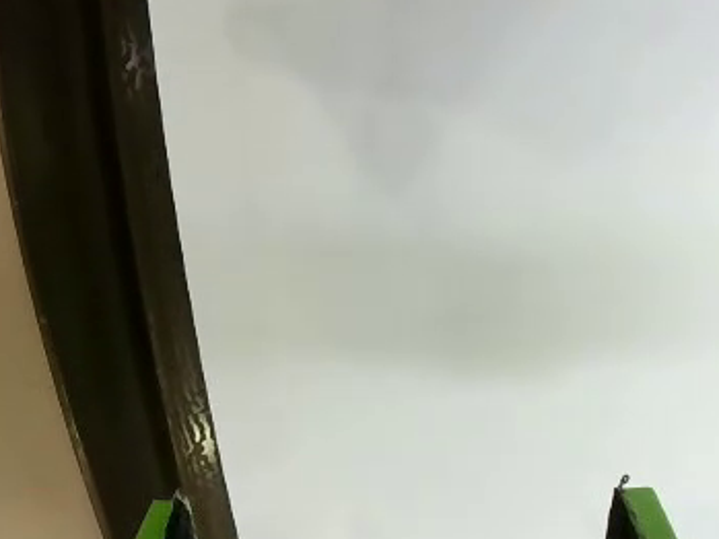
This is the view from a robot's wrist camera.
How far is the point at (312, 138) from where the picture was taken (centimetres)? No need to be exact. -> About 18 cm
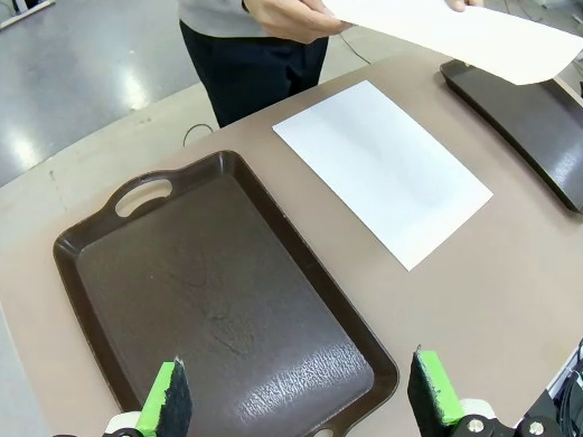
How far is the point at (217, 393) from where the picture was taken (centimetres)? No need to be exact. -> About 42 cm
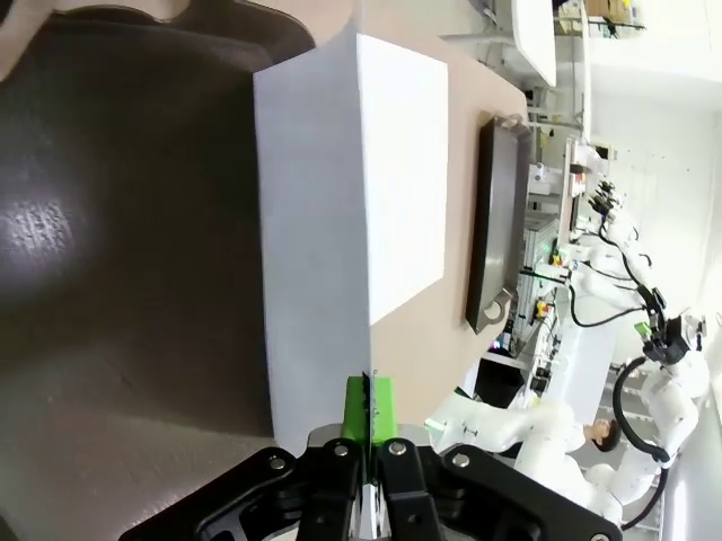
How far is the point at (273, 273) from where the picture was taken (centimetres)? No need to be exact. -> About 29 cm
